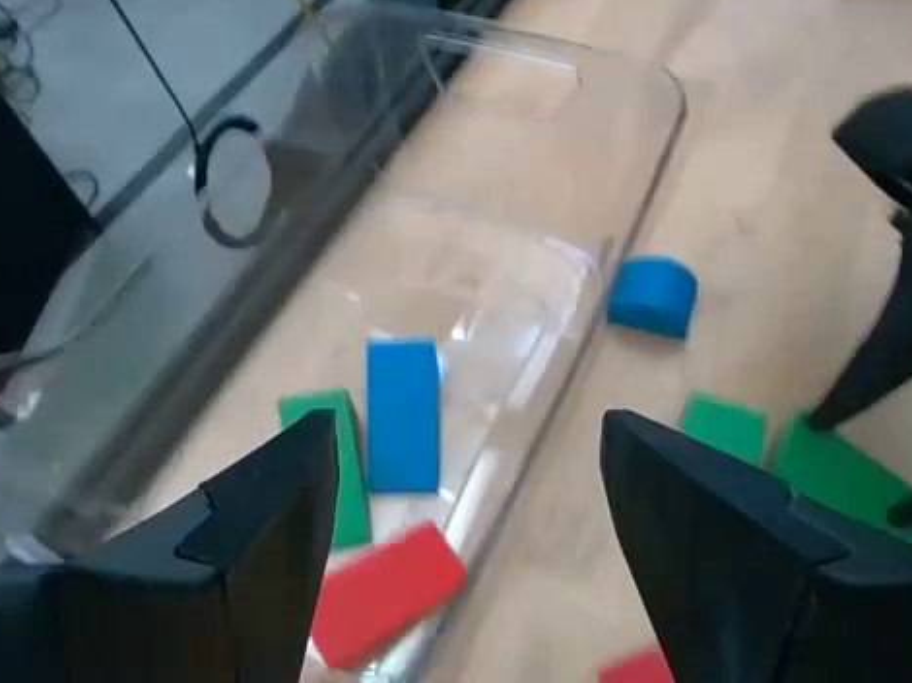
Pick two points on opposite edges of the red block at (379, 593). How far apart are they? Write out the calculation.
True size ≈ 3.4 cm
Edge pixels: (354, 557), (407, 631)
Size in pixels = √((407 − 354)² + (631 − 557)²) = 91 px
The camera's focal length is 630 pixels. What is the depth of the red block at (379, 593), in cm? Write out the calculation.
Distance = focal length × true size ÷ size in pixels = 630 × 3.4 ÷ 91 = 23.5 cm
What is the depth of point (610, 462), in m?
0.10
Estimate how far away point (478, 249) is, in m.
0.33
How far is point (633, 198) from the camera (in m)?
0.34
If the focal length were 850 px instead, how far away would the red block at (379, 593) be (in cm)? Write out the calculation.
Distance = focal length × true size ÷ size in pixels = 850 × 3.4 ÷ 91 = 31.8 cm
